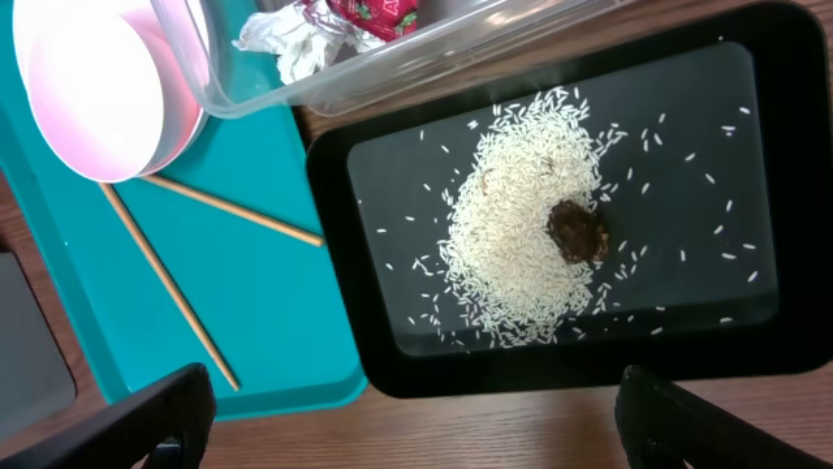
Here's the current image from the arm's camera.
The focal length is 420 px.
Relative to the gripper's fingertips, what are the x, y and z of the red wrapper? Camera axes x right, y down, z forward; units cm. -2.0, -14.4, 12.3
